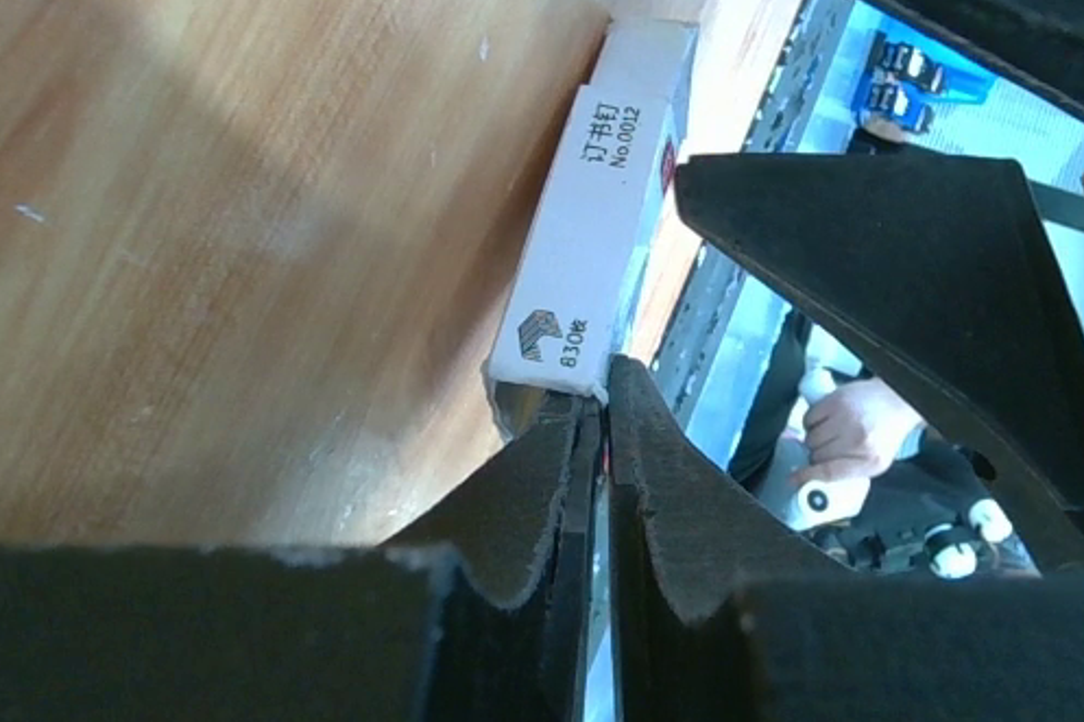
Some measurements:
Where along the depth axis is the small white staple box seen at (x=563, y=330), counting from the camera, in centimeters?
roughly 12.8 cm

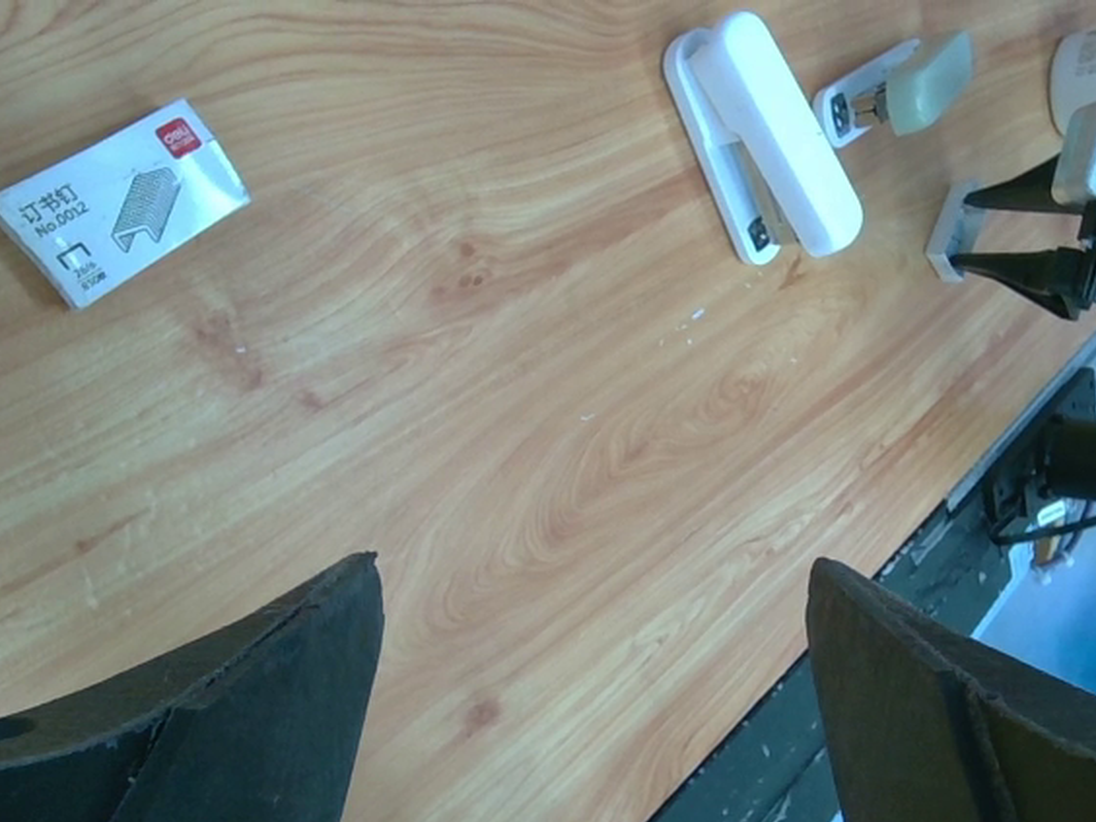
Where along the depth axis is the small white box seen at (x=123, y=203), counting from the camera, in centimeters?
roughly 21.0 cm

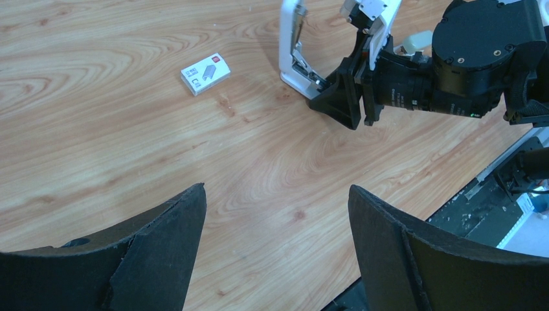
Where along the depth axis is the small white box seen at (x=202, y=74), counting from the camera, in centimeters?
roughly 33.8 cm

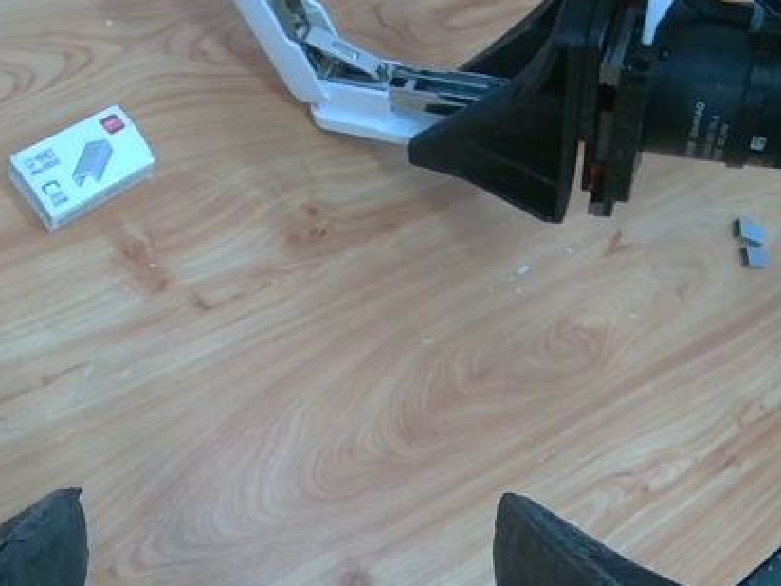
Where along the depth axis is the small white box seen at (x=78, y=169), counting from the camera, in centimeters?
roughly 33.8 cm

